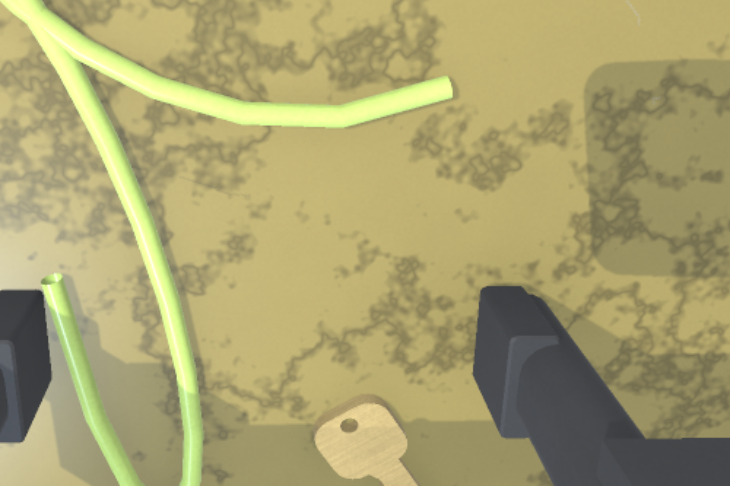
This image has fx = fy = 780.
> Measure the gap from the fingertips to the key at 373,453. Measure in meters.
~0.040 meters.
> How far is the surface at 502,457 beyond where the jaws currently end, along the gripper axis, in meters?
~0.007 meters.
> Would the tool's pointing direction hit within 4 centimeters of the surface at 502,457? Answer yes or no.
No.
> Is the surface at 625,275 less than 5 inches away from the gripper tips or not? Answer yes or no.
Yes.
